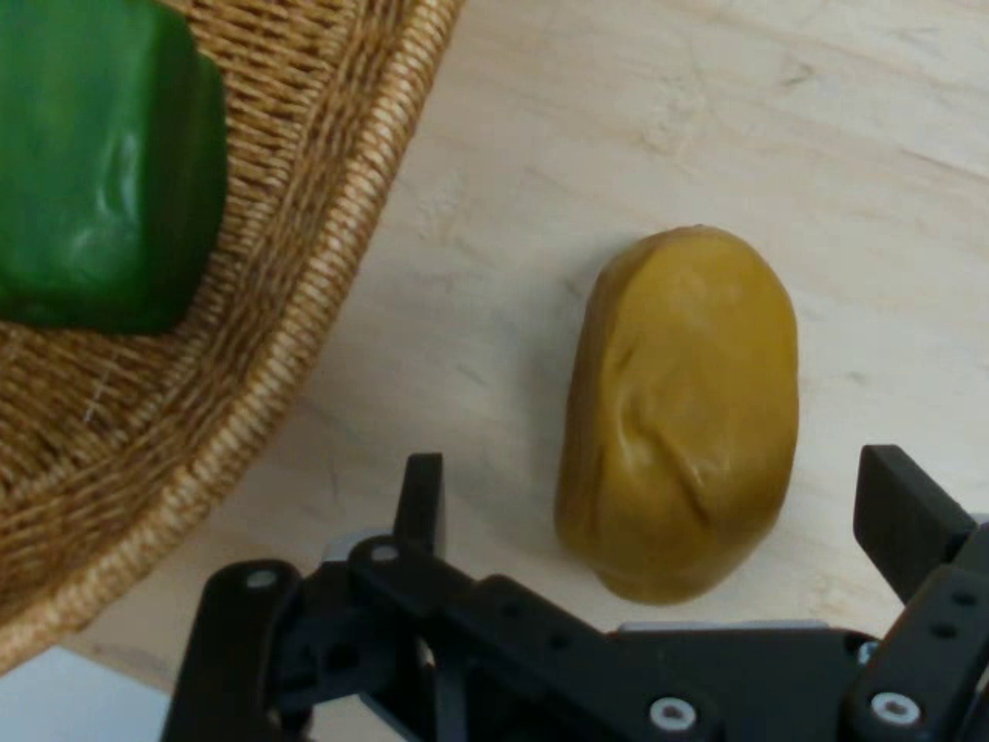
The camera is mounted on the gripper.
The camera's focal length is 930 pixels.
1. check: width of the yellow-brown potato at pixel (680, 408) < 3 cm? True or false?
False.
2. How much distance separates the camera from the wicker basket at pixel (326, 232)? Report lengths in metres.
About 0.203 m.
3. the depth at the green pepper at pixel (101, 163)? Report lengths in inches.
About 8.4 in.
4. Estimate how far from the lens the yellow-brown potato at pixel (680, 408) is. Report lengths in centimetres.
That's 22.1 cm.
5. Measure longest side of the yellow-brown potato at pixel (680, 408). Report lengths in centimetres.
It measures roughly 9.8 cm.
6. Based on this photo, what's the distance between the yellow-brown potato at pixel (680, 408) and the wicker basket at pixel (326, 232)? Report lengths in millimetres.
Roughly 91 mm in a straight line.
